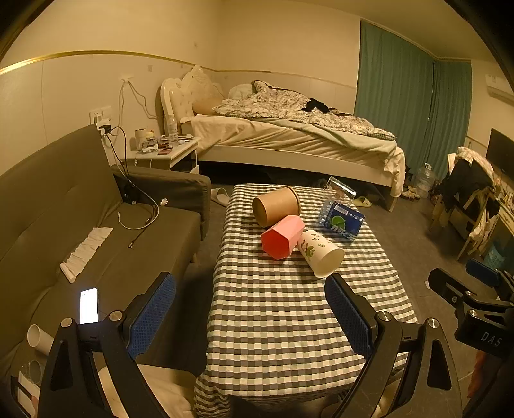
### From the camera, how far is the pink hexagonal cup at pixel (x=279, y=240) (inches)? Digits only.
14.5

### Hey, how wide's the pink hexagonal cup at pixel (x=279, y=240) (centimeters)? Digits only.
5.9

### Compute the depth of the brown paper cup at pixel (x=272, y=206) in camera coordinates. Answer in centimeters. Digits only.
43.2

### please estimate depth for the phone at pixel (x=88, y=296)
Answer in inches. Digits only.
17.4

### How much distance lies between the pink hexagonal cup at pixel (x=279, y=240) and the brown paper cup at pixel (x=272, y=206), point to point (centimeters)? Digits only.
9.2

